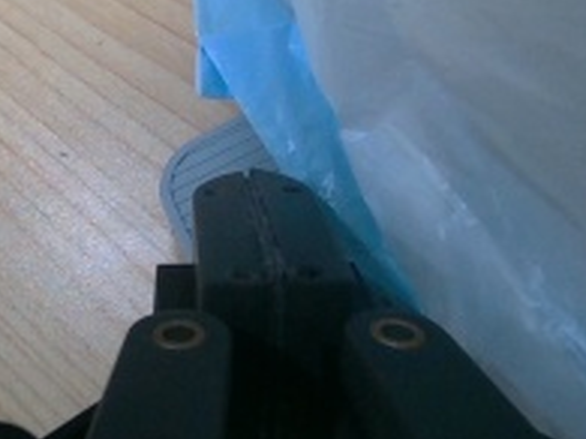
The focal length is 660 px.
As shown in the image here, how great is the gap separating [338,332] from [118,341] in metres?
0.056

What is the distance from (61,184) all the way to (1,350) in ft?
0.126

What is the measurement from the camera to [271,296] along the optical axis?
0.249 feet

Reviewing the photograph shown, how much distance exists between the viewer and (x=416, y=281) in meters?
0.094

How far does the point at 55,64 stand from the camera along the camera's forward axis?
0.157 m

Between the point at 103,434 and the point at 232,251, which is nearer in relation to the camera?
the point at 103,434

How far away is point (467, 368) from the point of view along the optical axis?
68 millimetres

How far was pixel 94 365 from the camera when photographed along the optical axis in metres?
0.115

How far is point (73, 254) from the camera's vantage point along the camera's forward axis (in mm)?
127

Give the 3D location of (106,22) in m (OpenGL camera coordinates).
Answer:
(-0.050, 0.053, -0.167)

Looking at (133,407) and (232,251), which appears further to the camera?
(232,251)

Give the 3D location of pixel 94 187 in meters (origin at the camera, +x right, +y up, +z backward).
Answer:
(-0.043, 0.007, -0.137)

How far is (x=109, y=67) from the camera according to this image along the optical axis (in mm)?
158

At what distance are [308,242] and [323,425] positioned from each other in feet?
0.072

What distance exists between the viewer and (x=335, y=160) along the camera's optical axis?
3.70 inches

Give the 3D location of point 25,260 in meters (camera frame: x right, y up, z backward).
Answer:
(-0.054, -0.008, -0.126)

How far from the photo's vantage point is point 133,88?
0.505ft

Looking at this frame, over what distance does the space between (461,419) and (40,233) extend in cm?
9.7

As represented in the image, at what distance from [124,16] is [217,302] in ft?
0.391

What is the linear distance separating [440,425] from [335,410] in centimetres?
2.3
